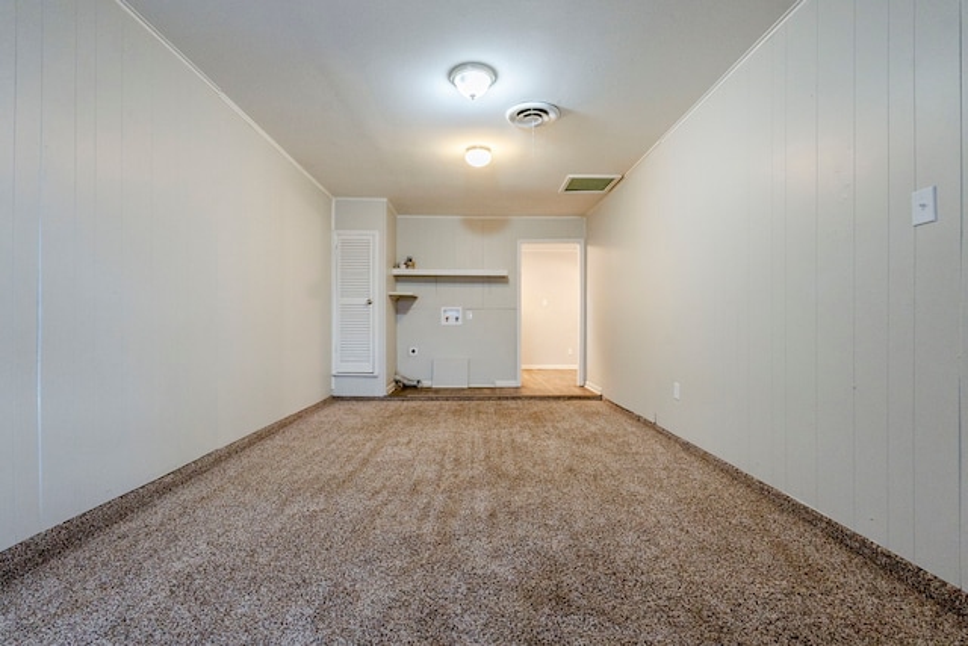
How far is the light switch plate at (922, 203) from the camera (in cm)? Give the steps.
Edges: (923, 187), (925, 224)
Physical size: about 11.6 cm
Apparent size = sqrt((925 - 923)^2 + (224 - 187)^2) = 37 px
Focal length: about 410 px
Distance = focal length * physical size / apparent size = 410 * 11.6 / 37 = 128.5 cm
